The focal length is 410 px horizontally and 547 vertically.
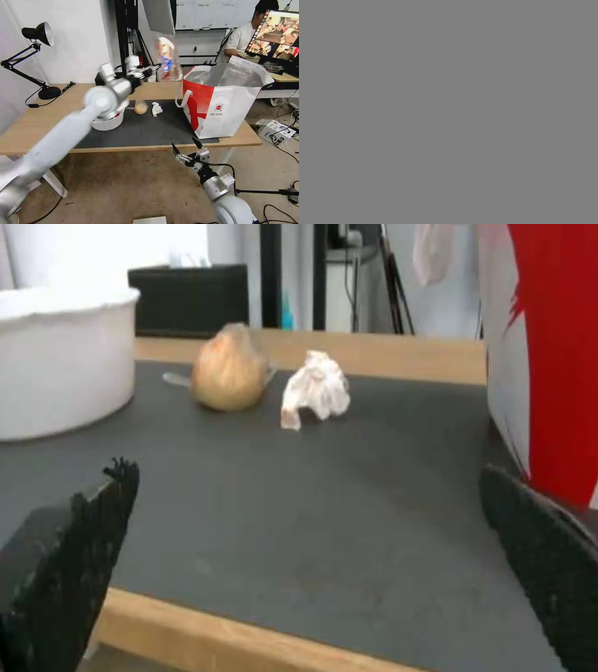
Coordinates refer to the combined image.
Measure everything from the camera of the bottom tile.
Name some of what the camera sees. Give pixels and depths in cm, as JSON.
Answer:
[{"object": "mat", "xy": [293, 509], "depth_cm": 31.1}]

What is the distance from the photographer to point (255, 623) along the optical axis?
225 mm

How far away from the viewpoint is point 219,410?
0.457 metres

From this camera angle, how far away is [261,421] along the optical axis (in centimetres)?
43.3

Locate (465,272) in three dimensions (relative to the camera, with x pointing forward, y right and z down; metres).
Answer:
(2.673, 1.042, -0.824)

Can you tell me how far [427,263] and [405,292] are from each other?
2.667m

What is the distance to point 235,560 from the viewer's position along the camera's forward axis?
26.5 centimetres

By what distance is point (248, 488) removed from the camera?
0.332 metres

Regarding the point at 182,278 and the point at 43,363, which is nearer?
the point at 43,363

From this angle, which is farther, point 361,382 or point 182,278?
point 182,278

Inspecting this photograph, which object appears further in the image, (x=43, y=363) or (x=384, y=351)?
(x=384, y=351)

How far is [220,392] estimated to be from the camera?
1.460 feet

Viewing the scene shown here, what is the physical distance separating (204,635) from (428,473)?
0.730ft

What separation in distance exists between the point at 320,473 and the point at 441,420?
164 millimetres

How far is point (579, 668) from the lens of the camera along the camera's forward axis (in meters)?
0.087

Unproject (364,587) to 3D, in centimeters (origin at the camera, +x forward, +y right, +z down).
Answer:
(24.9, 3.9, 6.3)

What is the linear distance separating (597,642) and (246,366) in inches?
15.62

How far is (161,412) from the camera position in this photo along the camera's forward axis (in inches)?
17.91
